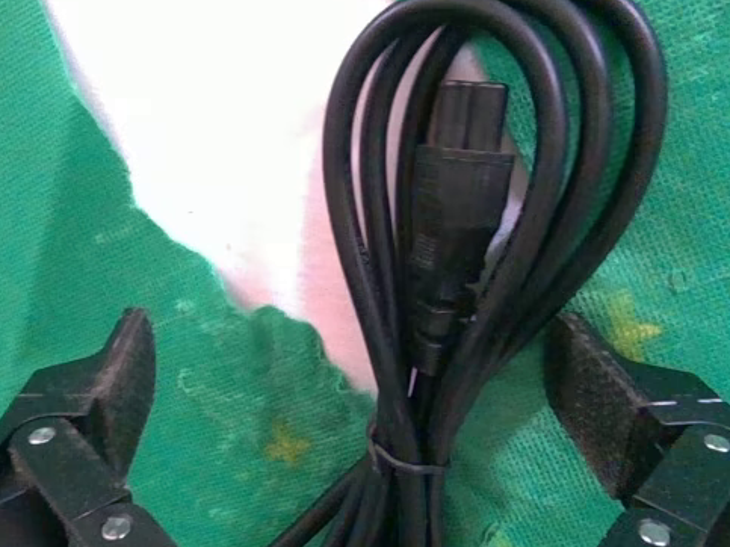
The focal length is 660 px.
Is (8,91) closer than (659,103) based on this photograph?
No

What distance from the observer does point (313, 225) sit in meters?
0.161

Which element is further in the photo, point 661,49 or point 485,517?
point 485,517

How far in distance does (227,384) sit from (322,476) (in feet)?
0.117

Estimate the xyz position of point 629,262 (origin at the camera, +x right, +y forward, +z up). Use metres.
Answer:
(0.057, 0.149, 0.002)

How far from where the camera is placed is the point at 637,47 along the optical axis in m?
0.129

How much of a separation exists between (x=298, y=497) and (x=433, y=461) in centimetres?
4.9

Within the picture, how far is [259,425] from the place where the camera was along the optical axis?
175 millimetres

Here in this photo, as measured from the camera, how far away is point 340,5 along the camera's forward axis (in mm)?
149

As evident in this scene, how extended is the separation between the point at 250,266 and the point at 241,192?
1.9 centimetres

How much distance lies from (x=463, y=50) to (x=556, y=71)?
2.3 centimetres

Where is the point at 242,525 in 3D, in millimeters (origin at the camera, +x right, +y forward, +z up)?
(-36, 185, -73)

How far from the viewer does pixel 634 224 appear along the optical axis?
14.8 cm

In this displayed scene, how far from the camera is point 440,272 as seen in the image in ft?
0.450

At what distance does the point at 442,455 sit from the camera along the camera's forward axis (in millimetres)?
147

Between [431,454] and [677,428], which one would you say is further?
[431,454]

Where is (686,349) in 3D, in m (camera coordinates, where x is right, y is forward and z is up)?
(0.071, 0.151, -0.017)

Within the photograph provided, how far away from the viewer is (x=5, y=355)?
0.189 m

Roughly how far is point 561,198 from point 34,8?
5.33 inches

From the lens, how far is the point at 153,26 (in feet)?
0.518

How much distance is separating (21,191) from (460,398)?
0.129 meters
